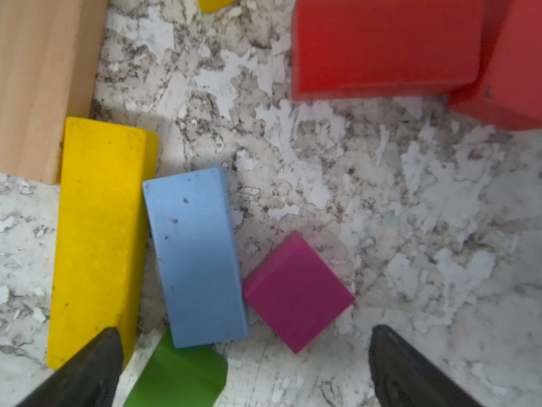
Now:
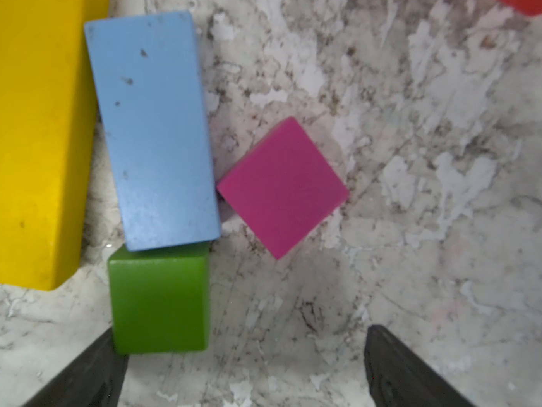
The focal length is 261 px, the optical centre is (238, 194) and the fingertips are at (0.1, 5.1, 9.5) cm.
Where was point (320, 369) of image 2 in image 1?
out of view
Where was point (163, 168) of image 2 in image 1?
[201, 283]
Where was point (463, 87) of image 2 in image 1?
[455, 192]
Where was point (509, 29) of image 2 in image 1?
[494, 142]
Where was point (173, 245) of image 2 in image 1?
[209, 344]
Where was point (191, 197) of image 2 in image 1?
[223, 305]
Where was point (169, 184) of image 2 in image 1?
[206, 295]
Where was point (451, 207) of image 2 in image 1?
[455, 296]
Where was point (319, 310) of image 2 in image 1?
[337, 388]
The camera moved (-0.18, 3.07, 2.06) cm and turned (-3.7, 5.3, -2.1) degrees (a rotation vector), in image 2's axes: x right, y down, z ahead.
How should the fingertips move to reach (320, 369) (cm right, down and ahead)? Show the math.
Same point in image 1: out of view, so can't triangulate
Depth by eye ≈ 10.6 cm
Right of the camera ≈ 3.3 cm
Down from the camera ≈ 6.6 cm
From the fingertips = (right, down, depth) - fingertips = (3.3, 6.6, 10.6) - (0.1, 5.1, 9.5) = (3.2, 1.5, 1.1) cm
Between the fingers? no
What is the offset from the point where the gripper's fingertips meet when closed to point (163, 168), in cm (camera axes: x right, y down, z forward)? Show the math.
Same point in image 1: (201, 283)
Lens distortion: small, but non-square pixels can throw off triangulation
Depth by eye ≈ 7.6 cm
Right of the camera = (x - centre x) × depth / focal length = (163 - 238) × 7.6 / 261 = -2.2 cm
Down from the camera = (y - centre y) × depth / focal length = (168 - 194) × 7.6 / 261 = -0.8 cm
From the fingertips = (right, down, depth) - fingertips = (-2.2, -0.8, 7.6) - (0.1, 5.1, 9.5) = (-2.3, -5.9, -1.9) cm
Between the fingers? no
